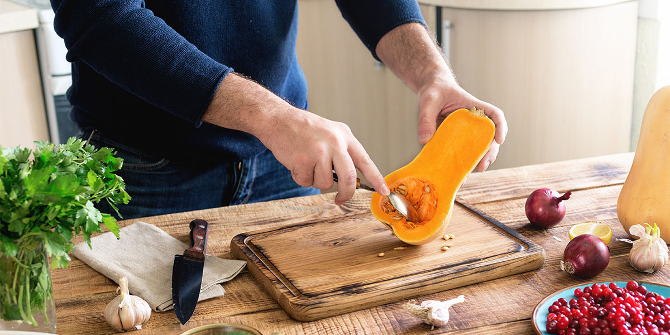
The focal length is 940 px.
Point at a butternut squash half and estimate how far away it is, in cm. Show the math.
Location: (435, 176)
Opposite edges: (394, 234), (482, 111)
Size in the image = sqrt((482 - 394)**2 + (234 - 111)**2) = 151 px
True size ~ 23.6 cm
Depth = focal length * true size / size in the image = 940 * 23.6 / 151 = 146.9 cm
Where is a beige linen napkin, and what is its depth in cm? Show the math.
Location: (151, 263)
Opposite edges: (74, 245), (230, 279)
Size in the image = sqrt((230 - 74)**2 + (279 - 245)**2) = 160 px
True size ~ 23.4 cm
Depth = focal length * true size / size in the image = 940 * 23.4 / 160 = 137.5 cm
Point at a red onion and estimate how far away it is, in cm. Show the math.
Location: (585, 255)
Opposite edges: (560, 265), (609, 248)
Size in the image = sqrt((609 - 560)**2 + (265 - 248)**2) = 52 px
True size ~ 7.1 cm
Depth = focal length * true size / size in the image = 940 * 7.1 / 52 = 128.3 cm
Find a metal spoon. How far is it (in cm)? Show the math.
Location: (393, 200)
Opposite edges: (333, 171), (420, 218)
Size in the image = sqrt((420 - 333)**2 + (218 - 171)**2) = 99 px
True size ~ 15.3 cm
Depth = focal length * true size / size in the image = 940 * 15.3 / 99 = 145.3 cm
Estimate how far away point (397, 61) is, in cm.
176.8
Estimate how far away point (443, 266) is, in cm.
134.7
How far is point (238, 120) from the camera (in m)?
1.423
